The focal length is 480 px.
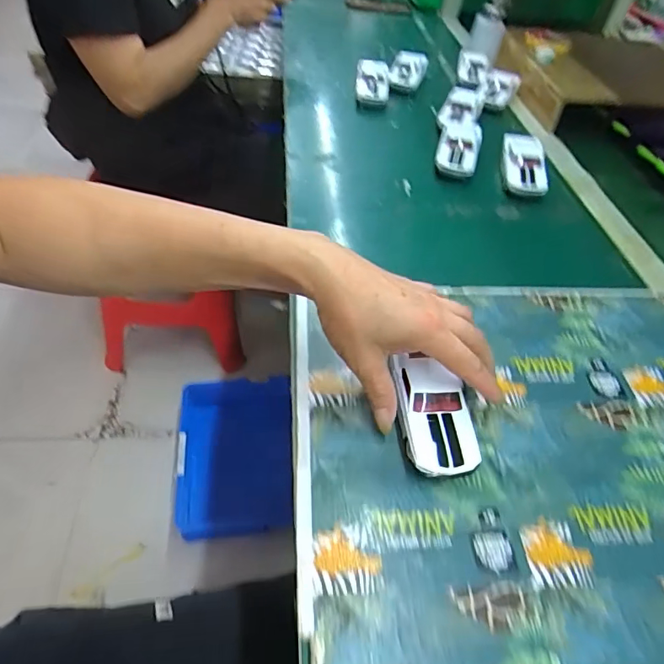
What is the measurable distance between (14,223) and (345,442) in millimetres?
279

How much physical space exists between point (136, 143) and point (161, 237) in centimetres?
77.7

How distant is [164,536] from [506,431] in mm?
863

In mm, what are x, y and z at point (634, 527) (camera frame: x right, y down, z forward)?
(216, 140, 343)

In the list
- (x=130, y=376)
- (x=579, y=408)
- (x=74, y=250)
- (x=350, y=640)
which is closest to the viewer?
(x=350, y=640)

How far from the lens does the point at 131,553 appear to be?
0.980m

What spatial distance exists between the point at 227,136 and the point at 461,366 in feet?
2.639

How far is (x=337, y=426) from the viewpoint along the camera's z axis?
1.276ft

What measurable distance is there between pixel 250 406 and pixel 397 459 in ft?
3.029

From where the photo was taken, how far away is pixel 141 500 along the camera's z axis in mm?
1067

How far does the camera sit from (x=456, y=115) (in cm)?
74.2

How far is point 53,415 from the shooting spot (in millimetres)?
1228

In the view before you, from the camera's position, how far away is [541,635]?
0.295 metres

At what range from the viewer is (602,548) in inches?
13.11

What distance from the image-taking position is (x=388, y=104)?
0.828 m

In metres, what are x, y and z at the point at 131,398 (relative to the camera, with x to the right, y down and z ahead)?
(-0.521, 0.175, 1.255)

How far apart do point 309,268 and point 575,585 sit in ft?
0.892

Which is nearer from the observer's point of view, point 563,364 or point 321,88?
point 563,364

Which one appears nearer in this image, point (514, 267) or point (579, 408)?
point (579, 408)

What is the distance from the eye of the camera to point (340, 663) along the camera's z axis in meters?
0.277

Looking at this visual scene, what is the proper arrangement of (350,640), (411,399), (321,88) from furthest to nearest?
(321,88) → (411,399) → (350,640)

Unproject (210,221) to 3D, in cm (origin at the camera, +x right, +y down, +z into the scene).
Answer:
(-8.5, -7.8, 33.8)

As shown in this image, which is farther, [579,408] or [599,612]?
[579,408]
